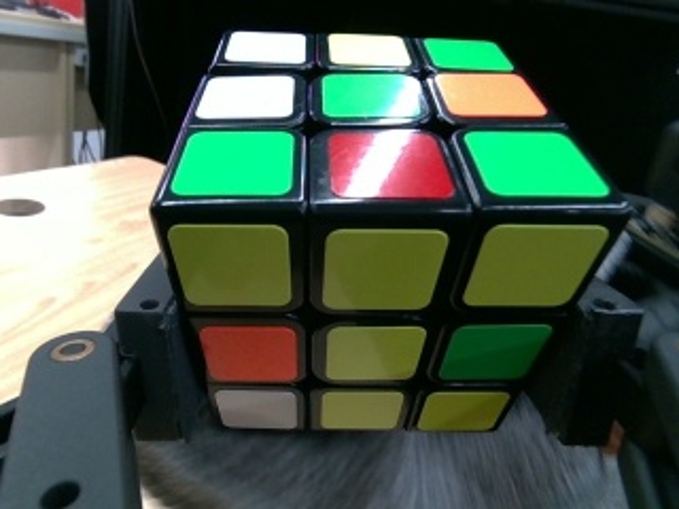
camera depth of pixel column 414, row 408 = 9 centimeters.
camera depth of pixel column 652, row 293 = 16 centimeters.
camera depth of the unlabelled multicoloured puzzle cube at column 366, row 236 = 7 centimeters.
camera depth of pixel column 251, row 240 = 7 centimeters.
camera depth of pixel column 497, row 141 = 7 centimeters.
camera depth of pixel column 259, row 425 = 10 centimeters.
